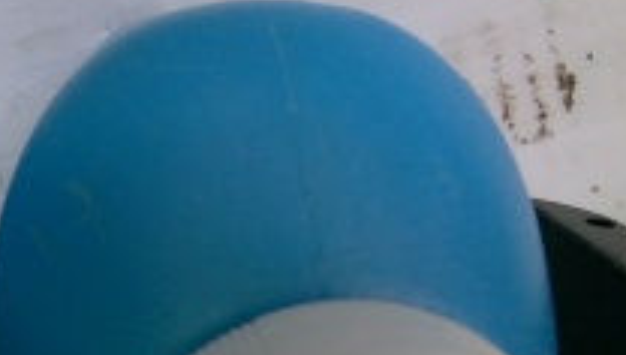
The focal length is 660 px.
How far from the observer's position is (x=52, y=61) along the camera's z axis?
19.6 cm

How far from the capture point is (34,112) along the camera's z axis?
0.197 metres

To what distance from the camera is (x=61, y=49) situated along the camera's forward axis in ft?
0.642

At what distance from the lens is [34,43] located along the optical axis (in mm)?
193

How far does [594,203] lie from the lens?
256 mm

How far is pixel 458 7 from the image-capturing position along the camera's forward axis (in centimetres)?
22.8

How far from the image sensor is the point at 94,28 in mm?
197
